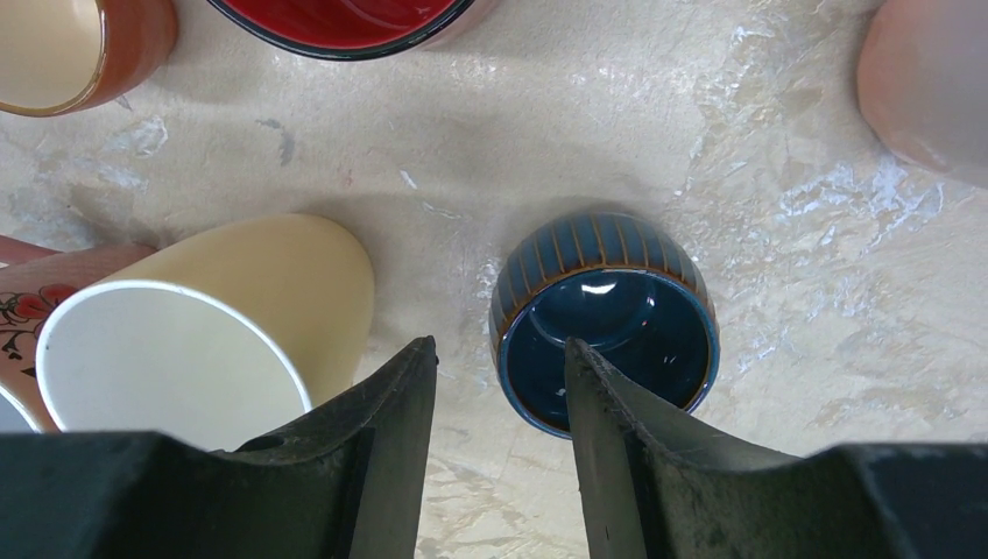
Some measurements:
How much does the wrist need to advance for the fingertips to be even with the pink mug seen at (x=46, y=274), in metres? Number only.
0.045
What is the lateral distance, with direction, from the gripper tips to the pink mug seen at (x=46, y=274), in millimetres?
left by 164
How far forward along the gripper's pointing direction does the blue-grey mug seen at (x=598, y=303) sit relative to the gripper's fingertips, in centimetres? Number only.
6.8
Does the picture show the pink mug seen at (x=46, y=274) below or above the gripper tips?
above
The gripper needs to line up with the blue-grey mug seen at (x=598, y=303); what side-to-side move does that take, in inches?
right by 1.8
